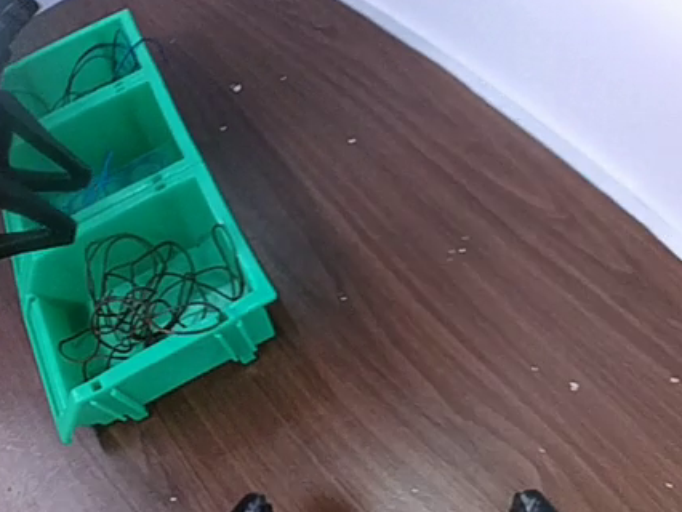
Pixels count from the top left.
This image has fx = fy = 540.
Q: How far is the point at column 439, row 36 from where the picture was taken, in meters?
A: 0.541 m.
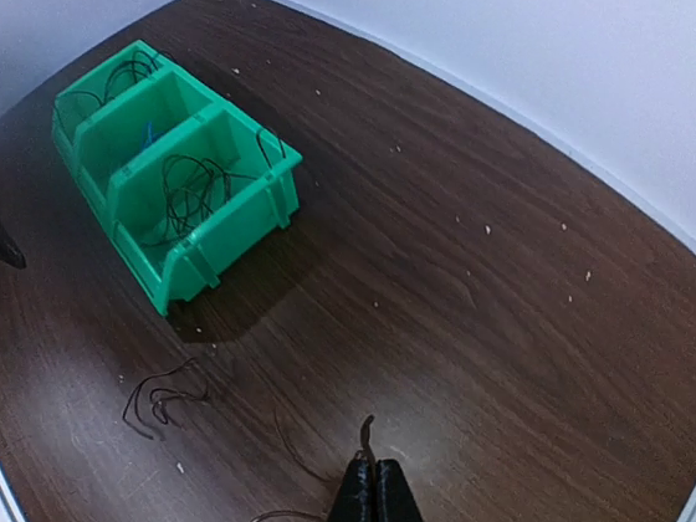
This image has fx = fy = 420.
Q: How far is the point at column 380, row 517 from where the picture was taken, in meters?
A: 0.070 m.
